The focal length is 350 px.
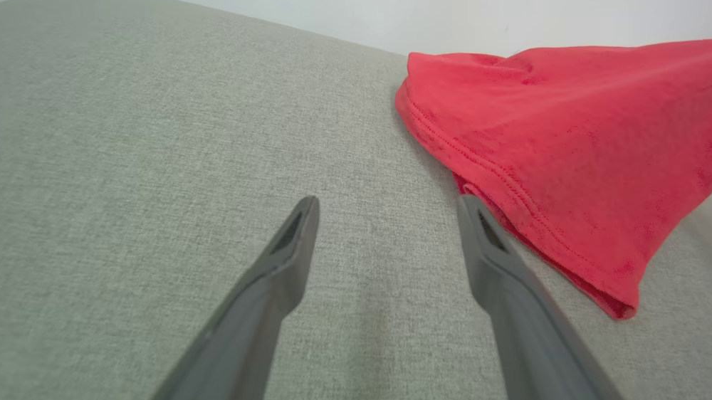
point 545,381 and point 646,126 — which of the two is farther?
point 646,126

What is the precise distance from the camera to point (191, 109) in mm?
212

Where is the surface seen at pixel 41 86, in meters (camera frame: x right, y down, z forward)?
(-0.185, -0.067, 0.204)

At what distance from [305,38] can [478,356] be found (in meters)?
0.317

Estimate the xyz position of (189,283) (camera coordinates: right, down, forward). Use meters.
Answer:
(-0.067, 0.034, 0.147)

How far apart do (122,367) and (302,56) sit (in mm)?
255

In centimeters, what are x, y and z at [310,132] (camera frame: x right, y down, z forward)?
(-2.9, -4.3, 22.0)

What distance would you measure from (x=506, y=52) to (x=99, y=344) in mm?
618

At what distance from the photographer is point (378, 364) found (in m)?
0.143

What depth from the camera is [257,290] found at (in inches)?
2.96

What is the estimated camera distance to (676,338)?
176 millimetres

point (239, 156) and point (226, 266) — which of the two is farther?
point (239, 156)

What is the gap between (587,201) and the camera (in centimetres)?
19.6

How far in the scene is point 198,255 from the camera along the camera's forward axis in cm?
15.5

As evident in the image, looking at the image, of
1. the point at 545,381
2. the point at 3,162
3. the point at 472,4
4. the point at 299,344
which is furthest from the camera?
the point at 472,4

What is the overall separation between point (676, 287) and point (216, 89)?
0.318 m

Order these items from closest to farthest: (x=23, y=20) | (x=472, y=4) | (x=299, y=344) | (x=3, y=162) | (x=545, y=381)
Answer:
(x=545, y=381) < (x=299, y=344) < (x=3, y=162) < (x=23, y=20) < (x=472, y=4)

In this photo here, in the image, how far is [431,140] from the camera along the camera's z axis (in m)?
0.217

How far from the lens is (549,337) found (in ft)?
0.205

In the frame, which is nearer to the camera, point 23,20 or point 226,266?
point 226,266

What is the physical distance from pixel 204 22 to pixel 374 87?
0.170m

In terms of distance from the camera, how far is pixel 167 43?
26.6cm

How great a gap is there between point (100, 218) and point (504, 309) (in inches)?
6.50
